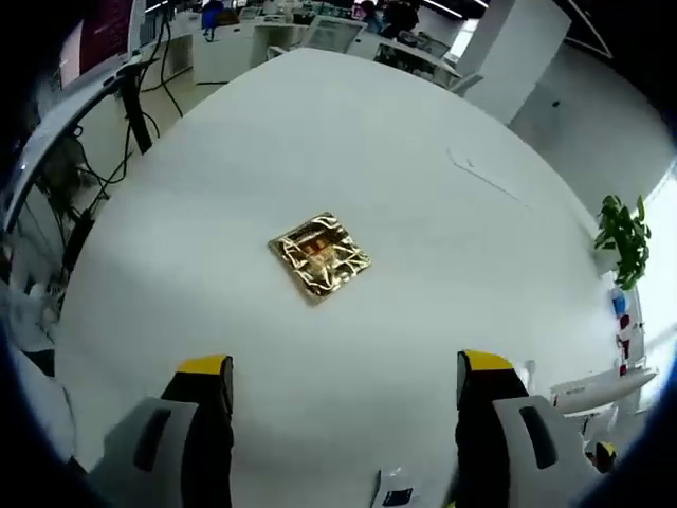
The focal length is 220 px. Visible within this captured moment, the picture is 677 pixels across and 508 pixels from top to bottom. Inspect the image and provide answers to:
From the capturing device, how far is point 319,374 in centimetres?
14.0

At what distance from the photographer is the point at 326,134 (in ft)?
0.87

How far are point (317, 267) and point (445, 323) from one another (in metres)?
0.12

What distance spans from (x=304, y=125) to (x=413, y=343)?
0.29 metres

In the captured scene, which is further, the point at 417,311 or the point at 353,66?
the point at 353,66

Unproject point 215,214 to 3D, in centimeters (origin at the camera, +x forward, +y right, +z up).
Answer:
(17.9, -11.7, 3.5)

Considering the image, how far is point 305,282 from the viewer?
0.551ft

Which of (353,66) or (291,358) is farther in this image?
(353,66)

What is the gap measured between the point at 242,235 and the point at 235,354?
0.317ft

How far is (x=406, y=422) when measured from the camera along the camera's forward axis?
131 millimetres

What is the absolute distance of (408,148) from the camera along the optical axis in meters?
0.29

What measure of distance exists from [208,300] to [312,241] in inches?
3.83

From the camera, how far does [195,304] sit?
141mm

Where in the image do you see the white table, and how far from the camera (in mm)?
(423, 211), 236 mm

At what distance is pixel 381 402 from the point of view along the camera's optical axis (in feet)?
0.45

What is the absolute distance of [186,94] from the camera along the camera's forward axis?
1.49m

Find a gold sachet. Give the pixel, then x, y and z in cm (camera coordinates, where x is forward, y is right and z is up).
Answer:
[319, 256], at (18.0, -1.9, -0.3)

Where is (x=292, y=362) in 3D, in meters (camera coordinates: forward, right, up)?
(0.140, -0.035, -0.076)

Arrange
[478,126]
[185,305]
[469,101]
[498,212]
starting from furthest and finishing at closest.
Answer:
[469,101] > [478,126] > [498,212] > [185,305]

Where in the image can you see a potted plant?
[624, 239]
